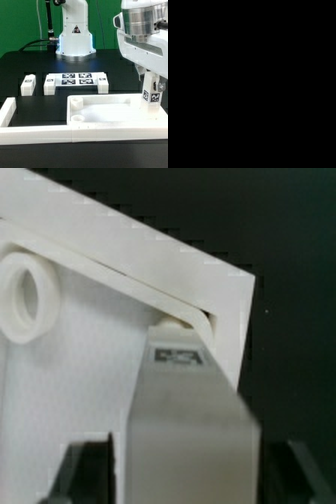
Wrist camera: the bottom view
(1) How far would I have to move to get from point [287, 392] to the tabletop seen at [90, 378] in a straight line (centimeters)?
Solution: Going straight from point [287, 392] to the tabletop seen at [90, 378] covers 15.7 cm.
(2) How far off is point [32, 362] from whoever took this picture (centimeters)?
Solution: The distance from the camera to point [32, 362] is 18.4 cm.
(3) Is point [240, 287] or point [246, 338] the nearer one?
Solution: Of point [240, 287] and point [246, 338], the camera is closer to point [240, 287].
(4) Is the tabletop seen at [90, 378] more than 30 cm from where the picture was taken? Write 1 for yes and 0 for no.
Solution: 0
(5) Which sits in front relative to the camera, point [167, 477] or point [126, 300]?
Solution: Between point [167, 477] and point [126, 300], the one that comes first in depth is point [167, 477].
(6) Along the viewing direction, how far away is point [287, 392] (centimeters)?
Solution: From where the picture was taken, point [287, 392] is about 19.2 cm away.
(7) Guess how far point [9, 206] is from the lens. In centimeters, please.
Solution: Measured from the camera, point [9, 206] is 15.1 cm away.
